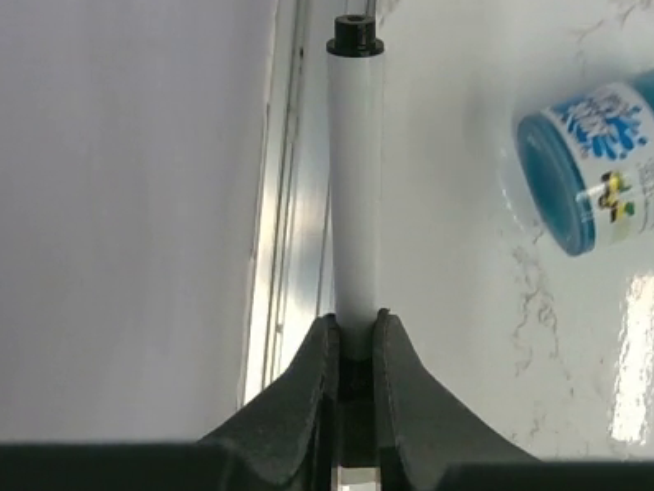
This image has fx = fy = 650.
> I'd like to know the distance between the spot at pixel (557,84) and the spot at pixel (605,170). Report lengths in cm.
It comes to 7.9 centimetres.
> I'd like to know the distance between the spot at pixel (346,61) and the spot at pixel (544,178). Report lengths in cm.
It comes to 19.5 centimetres.
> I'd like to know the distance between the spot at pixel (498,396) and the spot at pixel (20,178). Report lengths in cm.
It comes to 26.5 centimetres.
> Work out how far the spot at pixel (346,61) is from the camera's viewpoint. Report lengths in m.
It's about 0.106 metres away.
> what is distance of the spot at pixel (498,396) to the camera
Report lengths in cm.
Looks like 31.6 centimetres.
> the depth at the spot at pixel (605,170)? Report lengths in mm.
About 243 millimetres from the camera.
